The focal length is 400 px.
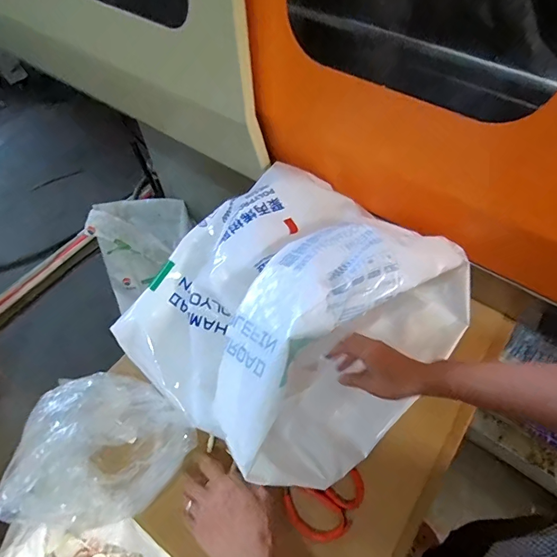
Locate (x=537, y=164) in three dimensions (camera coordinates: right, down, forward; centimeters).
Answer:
(29.6, -13.0, 45.9)

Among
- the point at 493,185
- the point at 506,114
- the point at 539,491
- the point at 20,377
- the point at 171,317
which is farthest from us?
the point at 20,377

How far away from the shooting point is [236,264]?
0.546m

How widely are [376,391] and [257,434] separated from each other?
170 mm

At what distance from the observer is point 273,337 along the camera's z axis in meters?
0.428

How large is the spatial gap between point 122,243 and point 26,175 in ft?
3.290

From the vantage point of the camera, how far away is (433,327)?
2.090 feet

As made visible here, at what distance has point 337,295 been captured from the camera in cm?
44.9

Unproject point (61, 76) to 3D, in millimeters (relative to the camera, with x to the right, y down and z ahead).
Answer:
(-516, -481, 958)

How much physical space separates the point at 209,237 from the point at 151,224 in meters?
0.707

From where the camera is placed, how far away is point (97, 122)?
5.933ft

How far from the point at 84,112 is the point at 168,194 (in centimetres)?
80.5

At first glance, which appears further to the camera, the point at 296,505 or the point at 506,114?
the point at 506,114

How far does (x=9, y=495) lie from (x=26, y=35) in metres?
0.919

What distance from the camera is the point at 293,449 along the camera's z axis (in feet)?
1.633

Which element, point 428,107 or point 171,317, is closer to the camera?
point 428,107

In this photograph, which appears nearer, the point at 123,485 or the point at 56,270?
the point at 123,485

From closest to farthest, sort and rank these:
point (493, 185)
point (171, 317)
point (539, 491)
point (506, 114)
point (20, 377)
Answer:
point (493, 185)
point (171, 317)
point (506, 114)
point (539, 491)
point (20, 377)

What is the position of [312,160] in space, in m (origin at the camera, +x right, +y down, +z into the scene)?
(0.054, -0.191, 0.652)

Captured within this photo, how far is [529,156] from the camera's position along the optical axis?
1.500 ft

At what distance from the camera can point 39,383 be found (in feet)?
4.857

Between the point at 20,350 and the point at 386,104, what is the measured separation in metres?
1.553

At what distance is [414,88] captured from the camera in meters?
0.729
